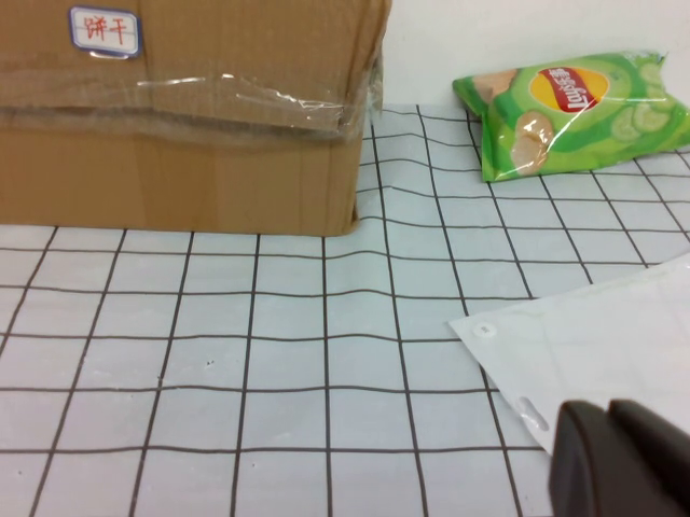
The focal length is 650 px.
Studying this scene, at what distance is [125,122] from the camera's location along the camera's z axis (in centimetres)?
37.1

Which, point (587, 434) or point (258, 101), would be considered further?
point (258, 101)

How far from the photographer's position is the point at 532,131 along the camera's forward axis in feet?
1.655

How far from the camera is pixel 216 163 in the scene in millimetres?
394

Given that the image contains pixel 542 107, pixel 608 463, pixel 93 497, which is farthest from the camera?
pixel 542 107

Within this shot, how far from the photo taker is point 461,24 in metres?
0.542

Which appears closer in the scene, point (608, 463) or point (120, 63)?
point (608, 463)

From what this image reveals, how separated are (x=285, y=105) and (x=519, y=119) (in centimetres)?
22.1

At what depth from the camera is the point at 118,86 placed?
35.3 cm

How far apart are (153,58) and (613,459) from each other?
31.5cm

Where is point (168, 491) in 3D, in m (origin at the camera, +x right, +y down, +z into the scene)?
(-0.078, 0.105, 0.304)

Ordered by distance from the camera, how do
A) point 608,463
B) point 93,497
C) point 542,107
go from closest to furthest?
point 608,463 → point 93,497 → point 542,107

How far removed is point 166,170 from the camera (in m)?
0.398

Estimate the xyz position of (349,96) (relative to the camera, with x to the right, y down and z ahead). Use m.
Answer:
(0.008, -0.094, 0.359)

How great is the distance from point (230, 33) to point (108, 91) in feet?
0.249

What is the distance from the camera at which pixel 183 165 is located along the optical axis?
395 mm

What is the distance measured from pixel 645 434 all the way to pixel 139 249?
372 millimetres

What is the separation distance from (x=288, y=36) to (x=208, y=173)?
10.4cm

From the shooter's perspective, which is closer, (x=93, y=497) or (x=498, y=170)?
(x=93, y=497)

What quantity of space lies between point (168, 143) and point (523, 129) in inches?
10.75

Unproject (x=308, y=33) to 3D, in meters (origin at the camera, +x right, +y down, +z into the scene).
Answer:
(-0.014, -0.120, 0.336)

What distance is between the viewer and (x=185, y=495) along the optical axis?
0.304 meters

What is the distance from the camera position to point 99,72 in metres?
0.348
